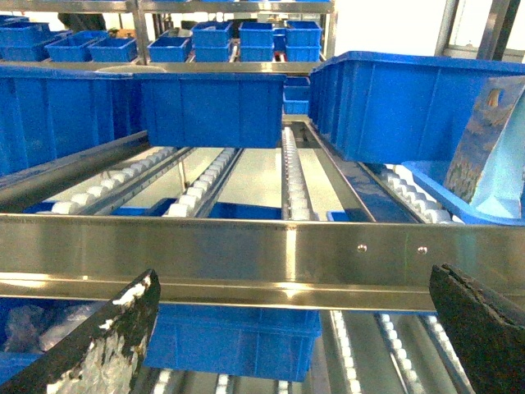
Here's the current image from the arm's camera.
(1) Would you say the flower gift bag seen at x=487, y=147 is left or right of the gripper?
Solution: Right.
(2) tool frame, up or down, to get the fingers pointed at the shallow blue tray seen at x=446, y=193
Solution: You'd move down.
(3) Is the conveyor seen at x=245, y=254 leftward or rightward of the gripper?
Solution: Should be left.
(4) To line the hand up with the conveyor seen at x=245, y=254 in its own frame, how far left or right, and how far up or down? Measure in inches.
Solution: It's 1 in to the left and 5 in down.
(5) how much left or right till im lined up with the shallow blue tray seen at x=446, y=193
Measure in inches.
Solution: Close to 8 in to the right.
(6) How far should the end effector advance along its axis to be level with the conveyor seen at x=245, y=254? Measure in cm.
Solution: The conveyor seen at x=245, y=254: 18 cm.
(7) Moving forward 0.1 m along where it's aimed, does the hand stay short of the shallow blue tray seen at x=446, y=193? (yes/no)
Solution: yes
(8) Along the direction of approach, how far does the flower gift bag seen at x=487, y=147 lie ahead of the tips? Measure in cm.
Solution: 27 cm along the approach axis.
